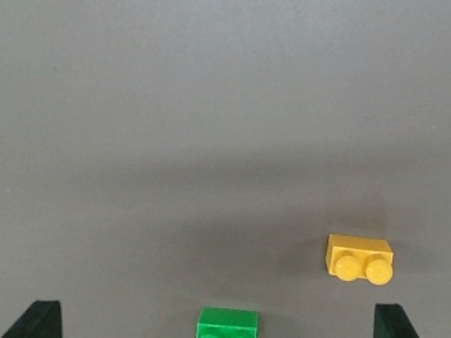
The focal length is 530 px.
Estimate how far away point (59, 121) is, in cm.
56.1
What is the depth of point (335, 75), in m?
0.55
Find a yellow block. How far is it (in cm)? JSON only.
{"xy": [353, 258], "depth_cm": 52.6}
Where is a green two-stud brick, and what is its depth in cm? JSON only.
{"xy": [226, 330], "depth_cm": 55.0}
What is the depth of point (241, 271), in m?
0.58
